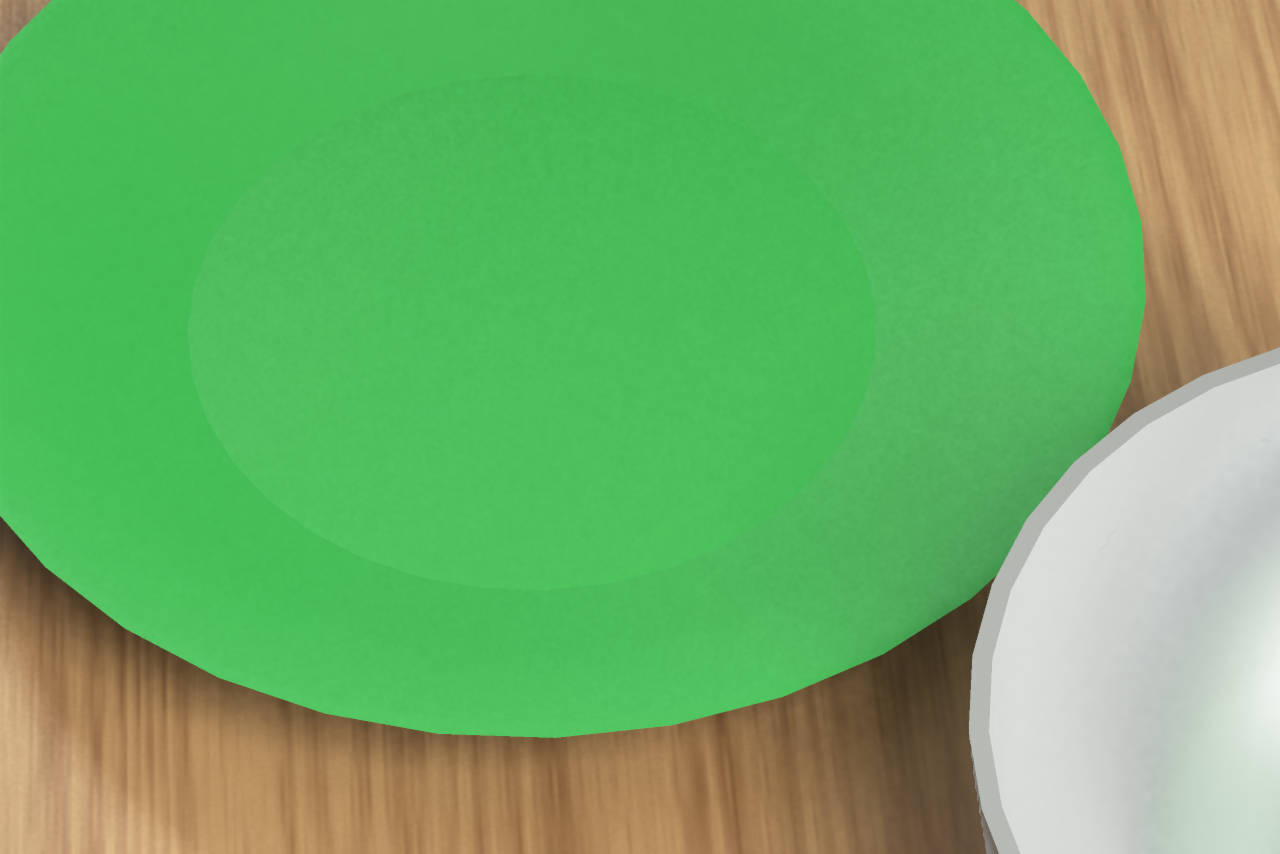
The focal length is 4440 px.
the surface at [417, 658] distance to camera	71.9 centimeters
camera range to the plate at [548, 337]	77.9 centimeters
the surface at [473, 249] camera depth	79.2 centimeters
